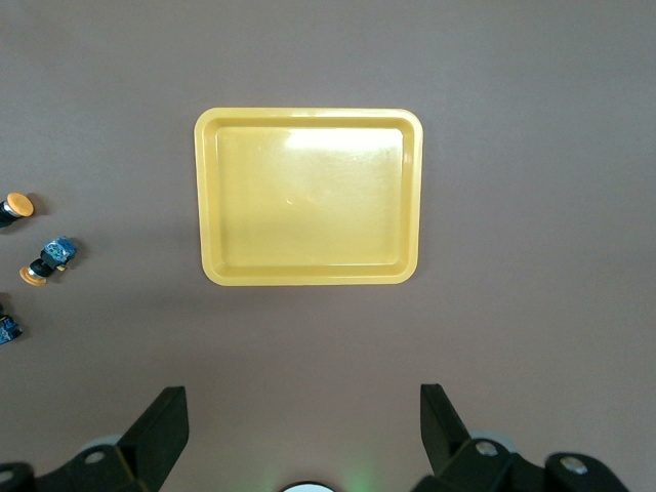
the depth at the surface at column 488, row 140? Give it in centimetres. 61.1 centimeters
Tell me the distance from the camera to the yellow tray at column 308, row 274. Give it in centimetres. 62.4 centimeters
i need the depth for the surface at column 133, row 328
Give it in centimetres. 65.1 centimeters
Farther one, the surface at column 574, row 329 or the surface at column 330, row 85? the surface at column 574, row 329
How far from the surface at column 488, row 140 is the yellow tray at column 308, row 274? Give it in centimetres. 34.8 centimeters
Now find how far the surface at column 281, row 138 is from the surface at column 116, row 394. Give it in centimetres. 51.2 centimeters
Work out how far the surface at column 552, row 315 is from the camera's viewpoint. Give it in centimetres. 67.2 centimeters
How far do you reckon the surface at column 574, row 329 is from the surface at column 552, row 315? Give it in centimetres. 4.9 centimeters
